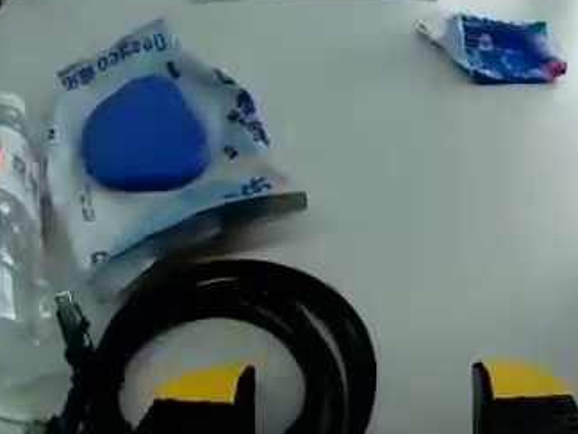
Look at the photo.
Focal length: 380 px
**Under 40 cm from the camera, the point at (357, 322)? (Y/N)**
Y

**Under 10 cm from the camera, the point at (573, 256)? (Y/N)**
N

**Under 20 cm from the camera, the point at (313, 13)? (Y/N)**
N

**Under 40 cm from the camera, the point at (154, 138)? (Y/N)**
Y

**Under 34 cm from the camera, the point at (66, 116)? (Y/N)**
Y

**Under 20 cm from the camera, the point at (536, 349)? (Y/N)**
Y

